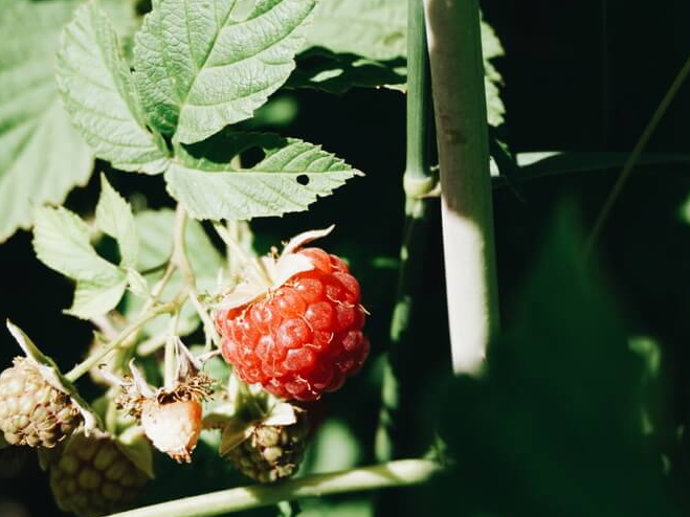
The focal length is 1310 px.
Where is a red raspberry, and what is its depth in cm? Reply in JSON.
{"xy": [298, 332], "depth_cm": 15.7}
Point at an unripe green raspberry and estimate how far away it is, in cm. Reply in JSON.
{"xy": [94, 477], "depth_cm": 17.0}
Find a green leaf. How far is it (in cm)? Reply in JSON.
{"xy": [256, 182], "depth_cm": 16.4}
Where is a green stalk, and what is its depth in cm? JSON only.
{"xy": [199, 510], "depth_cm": 15.9}
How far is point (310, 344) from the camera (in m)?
0.158
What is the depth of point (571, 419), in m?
0.103
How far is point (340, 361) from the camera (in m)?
0.164
